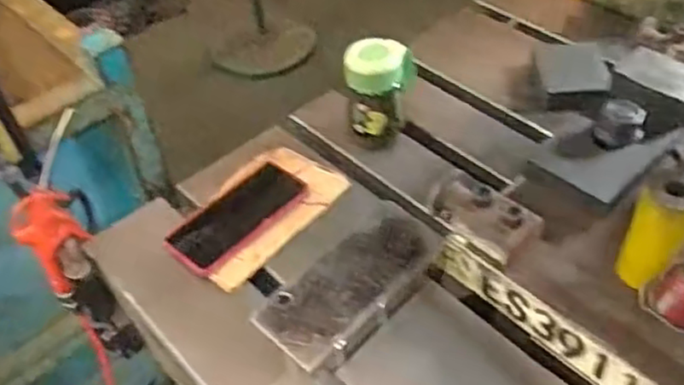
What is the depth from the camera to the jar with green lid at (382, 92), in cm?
80.6
